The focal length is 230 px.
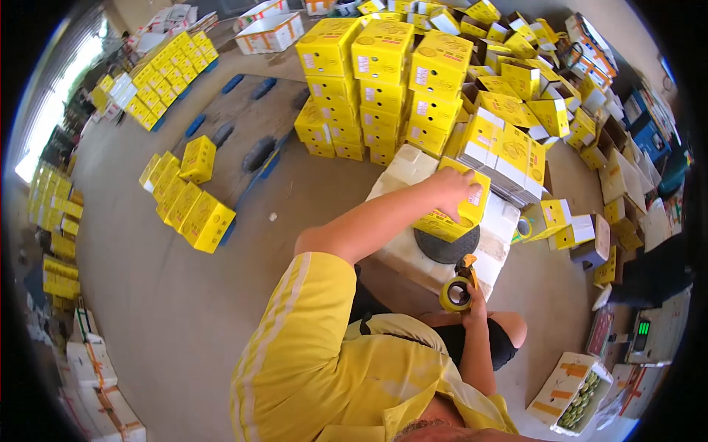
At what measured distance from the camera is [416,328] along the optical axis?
486 mm

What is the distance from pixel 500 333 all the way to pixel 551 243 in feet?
2.639

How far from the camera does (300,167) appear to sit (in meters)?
1.188

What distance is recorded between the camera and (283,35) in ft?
4.684

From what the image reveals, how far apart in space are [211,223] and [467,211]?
966 millimetres

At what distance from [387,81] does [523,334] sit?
0.874 meters

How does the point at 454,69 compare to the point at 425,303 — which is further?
the point at 425,303

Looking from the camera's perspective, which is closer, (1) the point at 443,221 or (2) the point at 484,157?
(1) the point at 443,221

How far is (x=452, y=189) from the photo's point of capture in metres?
0.449

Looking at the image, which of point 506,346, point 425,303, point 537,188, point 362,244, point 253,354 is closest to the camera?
point 253,354

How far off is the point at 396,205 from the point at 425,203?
6.8 centimetres

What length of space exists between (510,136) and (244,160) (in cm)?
127.4

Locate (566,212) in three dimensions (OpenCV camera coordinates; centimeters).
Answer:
(103.7, -3.2, 73.0)

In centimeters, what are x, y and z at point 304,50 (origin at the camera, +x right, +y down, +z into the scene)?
(-15.7, -53.2, 55.7)

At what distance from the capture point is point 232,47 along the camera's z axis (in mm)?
1694

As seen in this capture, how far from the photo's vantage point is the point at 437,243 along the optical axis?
0.715 metres

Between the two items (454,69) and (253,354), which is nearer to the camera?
(253,354)

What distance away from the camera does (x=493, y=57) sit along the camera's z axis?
95.9 cm

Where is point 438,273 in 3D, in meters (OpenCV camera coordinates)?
(0.279, 0.181, 0.696)

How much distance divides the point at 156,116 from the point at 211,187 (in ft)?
4.192

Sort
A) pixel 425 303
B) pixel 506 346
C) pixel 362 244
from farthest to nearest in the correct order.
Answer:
pixel 425 303 → pixel 506 346 → pixel 362 244

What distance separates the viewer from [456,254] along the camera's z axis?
2.301ft

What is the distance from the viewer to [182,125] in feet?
4.108
